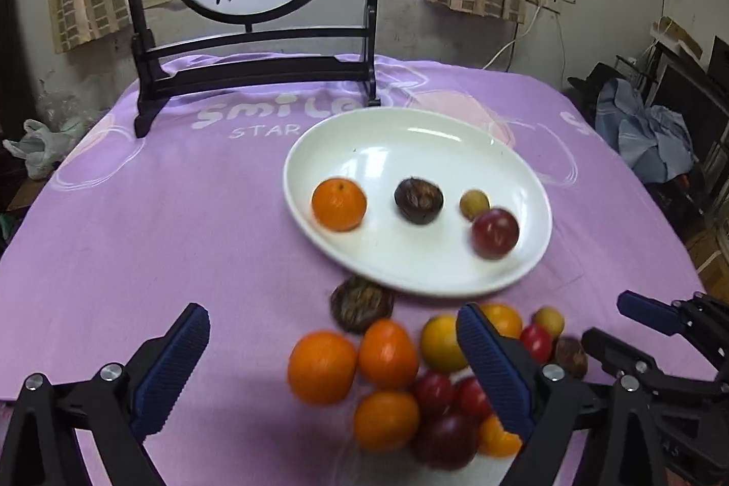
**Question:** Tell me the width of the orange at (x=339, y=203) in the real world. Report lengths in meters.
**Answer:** 0.044

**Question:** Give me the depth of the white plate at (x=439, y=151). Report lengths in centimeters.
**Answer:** 33.9

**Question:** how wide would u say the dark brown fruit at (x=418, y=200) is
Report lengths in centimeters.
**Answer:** 4.2

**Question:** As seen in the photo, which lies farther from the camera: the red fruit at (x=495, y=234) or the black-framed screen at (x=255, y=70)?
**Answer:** black-framed screen

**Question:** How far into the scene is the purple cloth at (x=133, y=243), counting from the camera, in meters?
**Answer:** 0.250

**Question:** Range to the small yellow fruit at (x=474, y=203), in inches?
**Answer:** 10.2

